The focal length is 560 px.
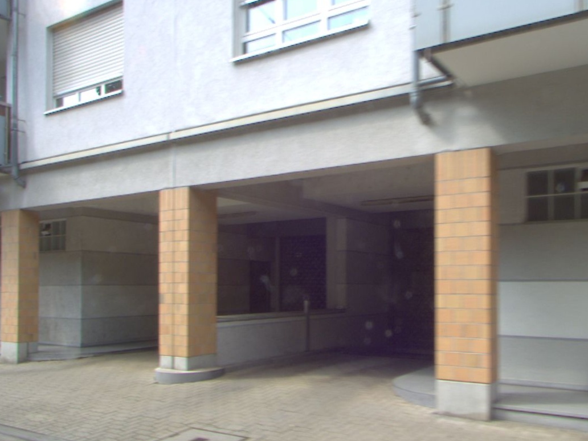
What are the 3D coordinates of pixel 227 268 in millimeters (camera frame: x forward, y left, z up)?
(15528, 1805, -1277)

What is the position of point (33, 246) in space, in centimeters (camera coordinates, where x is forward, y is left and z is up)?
(1135, 497, -52)

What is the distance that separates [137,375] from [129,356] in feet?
6.72

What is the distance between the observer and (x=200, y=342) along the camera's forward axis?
845cm

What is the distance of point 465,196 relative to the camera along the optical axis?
19.4 feet

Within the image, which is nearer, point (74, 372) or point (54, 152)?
point (74, 372)

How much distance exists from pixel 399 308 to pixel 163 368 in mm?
7191

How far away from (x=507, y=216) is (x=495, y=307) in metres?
1.57

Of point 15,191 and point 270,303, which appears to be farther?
point 270,303

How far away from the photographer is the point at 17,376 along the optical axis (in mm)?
9303

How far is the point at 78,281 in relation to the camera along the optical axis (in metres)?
12.2

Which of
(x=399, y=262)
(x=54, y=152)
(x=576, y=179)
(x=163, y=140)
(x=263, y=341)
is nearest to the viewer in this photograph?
(x=576, y=179)

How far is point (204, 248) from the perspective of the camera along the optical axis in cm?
867

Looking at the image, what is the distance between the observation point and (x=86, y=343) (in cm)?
1207

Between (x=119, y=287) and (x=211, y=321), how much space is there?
193 inches

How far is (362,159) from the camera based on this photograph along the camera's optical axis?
6733 millimetres

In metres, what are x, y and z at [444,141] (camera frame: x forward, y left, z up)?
(6.14, -1.67, 0.84)

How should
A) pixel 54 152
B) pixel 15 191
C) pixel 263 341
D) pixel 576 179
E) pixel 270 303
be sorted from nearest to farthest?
1. pixel 576 179
2. pixel 263 341
3. pixel 54 152
4. pixel 15 191
5. pixel 270 303

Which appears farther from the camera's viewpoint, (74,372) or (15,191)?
(15,191)

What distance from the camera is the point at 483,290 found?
5.74 m

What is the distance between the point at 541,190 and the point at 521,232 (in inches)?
22.0

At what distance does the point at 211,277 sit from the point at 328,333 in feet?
11.4

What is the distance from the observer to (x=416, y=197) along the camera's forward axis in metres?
10.5
